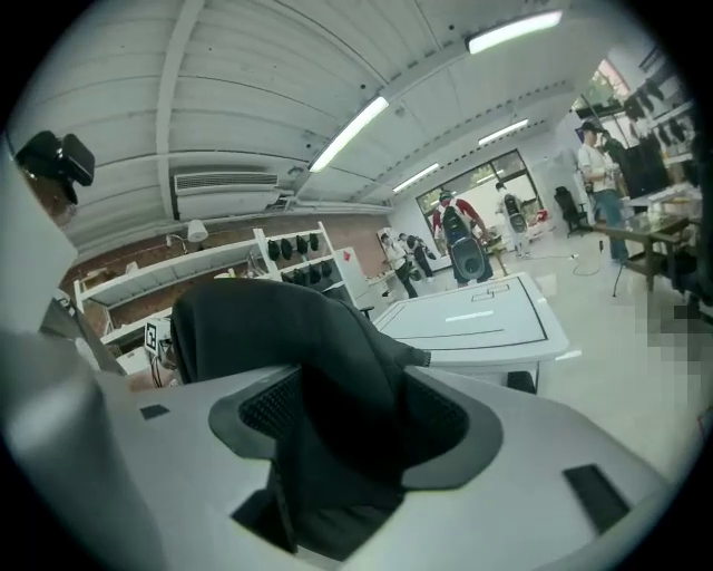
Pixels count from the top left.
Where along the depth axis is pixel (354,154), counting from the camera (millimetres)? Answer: Roughly 2425 mm.
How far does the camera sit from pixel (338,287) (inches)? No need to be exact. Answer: About 93 in from the camera.
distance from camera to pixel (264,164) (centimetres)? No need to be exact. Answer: Close to 181 cm.
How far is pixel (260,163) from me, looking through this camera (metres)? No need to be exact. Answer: Close to 1.75 m.
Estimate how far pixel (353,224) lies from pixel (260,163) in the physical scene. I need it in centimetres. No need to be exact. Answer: Somewhere around 274 cm.
